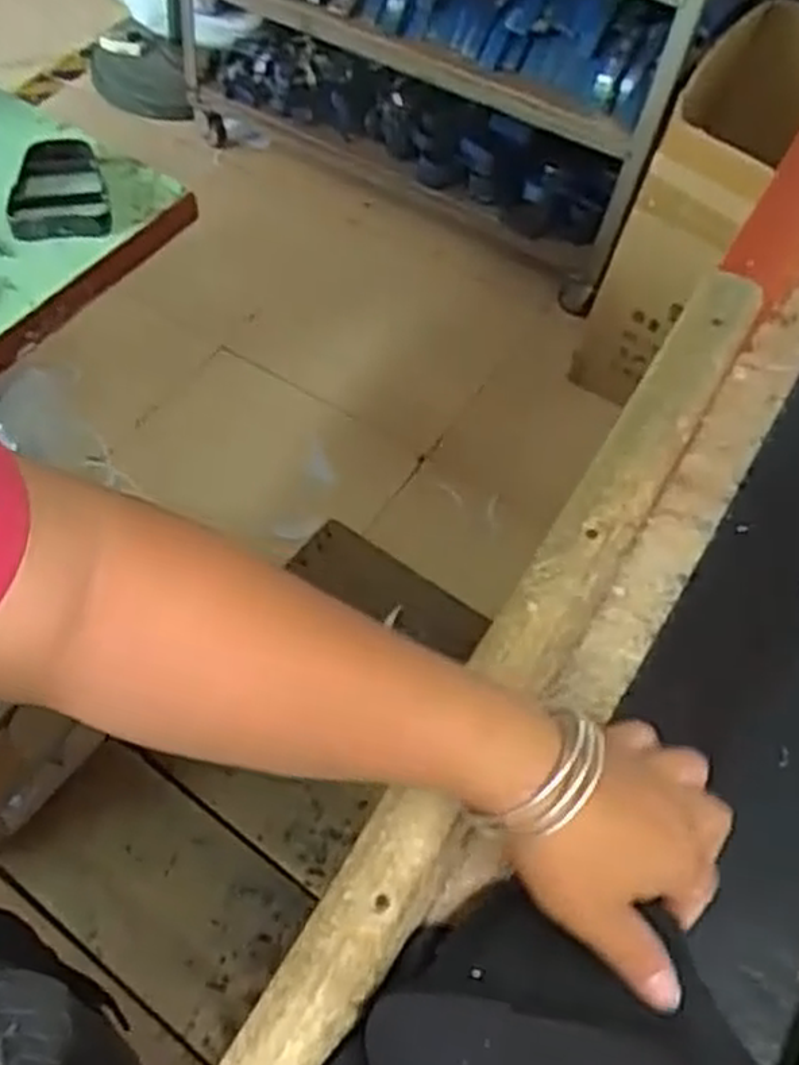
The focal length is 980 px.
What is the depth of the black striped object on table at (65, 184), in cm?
112.7
